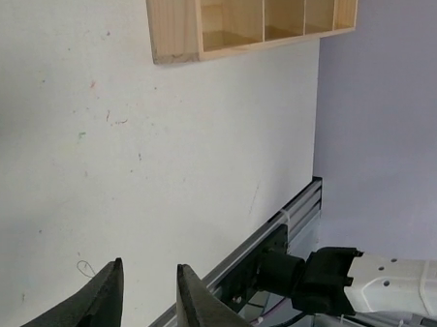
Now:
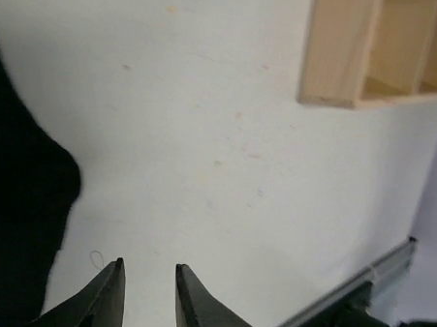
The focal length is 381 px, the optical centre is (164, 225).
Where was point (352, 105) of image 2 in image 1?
[198, 57]
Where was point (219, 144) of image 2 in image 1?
[78, 115]
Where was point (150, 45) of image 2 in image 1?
out of view
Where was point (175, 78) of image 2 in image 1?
[8, 56]
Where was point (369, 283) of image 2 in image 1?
[284, 226]
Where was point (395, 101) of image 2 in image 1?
[245, 48]
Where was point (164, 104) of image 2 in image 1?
[2, 84]
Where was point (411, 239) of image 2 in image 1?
[315, 178]
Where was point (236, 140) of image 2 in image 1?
[97, 109]
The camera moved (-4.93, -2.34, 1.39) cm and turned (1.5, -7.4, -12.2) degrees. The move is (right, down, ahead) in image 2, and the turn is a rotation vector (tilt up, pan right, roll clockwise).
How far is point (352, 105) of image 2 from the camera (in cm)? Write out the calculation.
Match in image 1: (198, 57)
Lens distortion: small
With the camera's turn undone = (198, 57) rotated by (-1.5, 7.4, 12.2) degrees = (282, 81)
Disparity in x = 282 - 352 = -70 px
Pixels from centre = 282 - 164 = 118 px
Depth = (focal length * move right - pixels from centre * move ahead) / disparity = (381 * (-4.93) - 118 * 1.39) / (-70) = (-1878.33 - 164.02) / (-70) = -2042.35 / (-70) = 29.2 cm
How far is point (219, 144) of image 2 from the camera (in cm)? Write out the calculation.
Match in image 1: (78, 115)
Lens distortion: small
With the camera's turn undone = (78, 115) rotated by (-1.5, 7.4, 12.2) degrees = (152, 117)
Disparity in x = 152 - 219 = -67 px
Pixels from centre = 152 - 164 = -12 px
Depth = (focal length * move right - pixels from centre * move ahead) / disparity = (381 * (-4.93) - (-12) * 1.39) / (-67) = (-1878.33 - (-16.68)) / (-67) = -1861.65 / (-67) = 27.8 cm
